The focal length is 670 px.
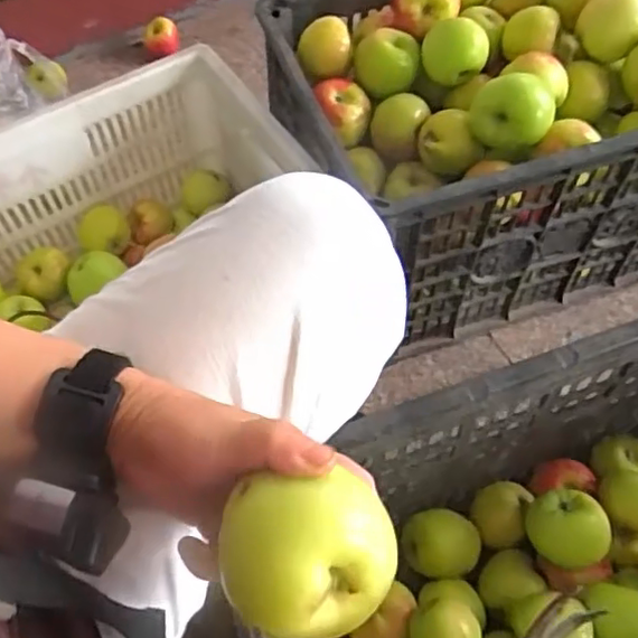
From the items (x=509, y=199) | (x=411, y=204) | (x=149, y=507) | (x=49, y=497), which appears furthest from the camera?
(x=509, y=199)

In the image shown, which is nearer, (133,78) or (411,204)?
(411,204)

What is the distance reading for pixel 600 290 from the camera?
88.9 cm

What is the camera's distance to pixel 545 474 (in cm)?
70.8

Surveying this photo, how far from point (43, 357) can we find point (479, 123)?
0.494m

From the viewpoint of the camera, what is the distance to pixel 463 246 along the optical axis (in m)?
0.695

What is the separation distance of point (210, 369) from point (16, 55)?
35.26 inches

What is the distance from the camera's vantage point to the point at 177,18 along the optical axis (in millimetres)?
1202

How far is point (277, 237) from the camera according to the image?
36.3cm

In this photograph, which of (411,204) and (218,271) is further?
(411,204)

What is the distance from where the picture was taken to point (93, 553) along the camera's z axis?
0.995 feet

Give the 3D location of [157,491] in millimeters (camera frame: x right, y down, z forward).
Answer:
(-78, 83, 321)

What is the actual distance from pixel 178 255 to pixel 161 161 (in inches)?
19.74

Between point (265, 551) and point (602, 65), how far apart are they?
64.9 cm

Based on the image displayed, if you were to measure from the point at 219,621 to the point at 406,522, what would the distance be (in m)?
0.214

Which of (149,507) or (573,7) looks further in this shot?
(573,7)

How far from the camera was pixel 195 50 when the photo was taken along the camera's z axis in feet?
2.407

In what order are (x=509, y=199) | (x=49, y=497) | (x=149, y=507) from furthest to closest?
(x=509, y=199)
(x=149, y=507)
(x=49, y=497)

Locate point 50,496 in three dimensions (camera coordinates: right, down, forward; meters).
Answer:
(-0.126, 0.083, 0.311)

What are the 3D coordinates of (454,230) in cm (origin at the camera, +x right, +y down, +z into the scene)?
(13.1, -8.7, 66.8)

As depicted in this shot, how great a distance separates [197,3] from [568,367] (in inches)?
39.50

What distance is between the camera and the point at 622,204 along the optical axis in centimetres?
73.4

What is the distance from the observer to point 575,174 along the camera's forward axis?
25.59 inches
